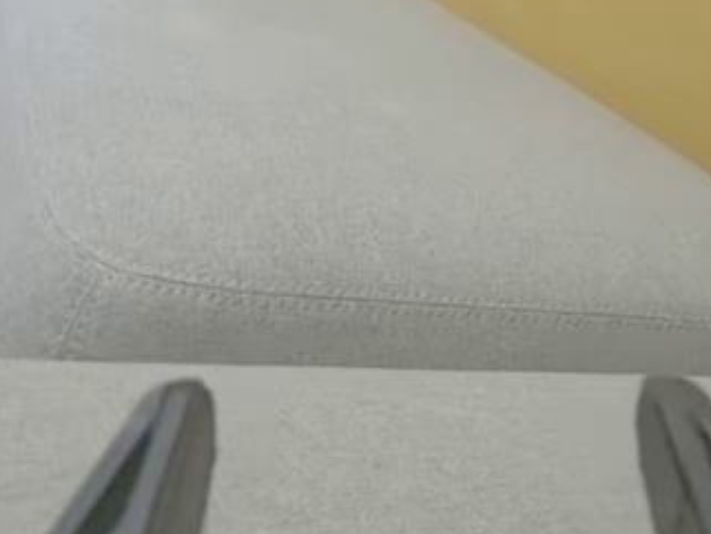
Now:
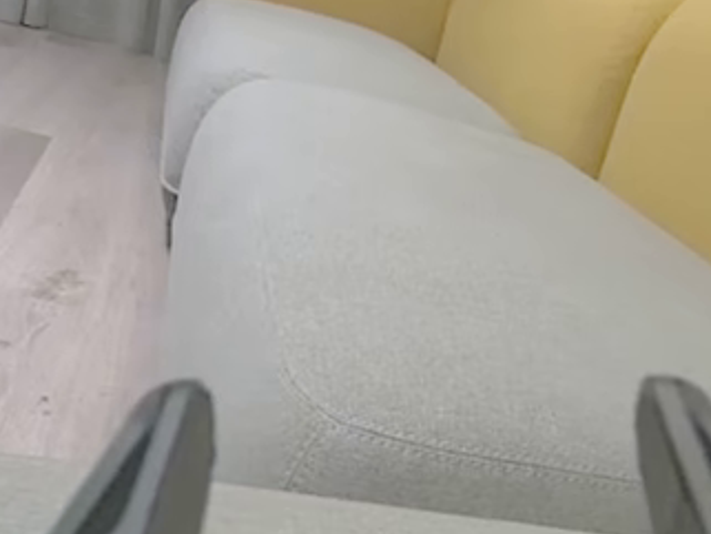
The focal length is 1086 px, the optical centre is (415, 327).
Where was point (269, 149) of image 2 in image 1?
out of view
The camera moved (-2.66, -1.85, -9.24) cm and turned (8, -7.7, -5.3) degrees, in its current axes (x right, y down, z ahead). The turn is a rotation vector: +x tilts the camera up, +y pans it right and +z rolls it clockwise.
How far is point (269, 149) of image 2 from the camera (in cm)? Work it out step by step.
Same point in image 1: out of view, so can't triangulate
Depth by eye: about 112.2 cm
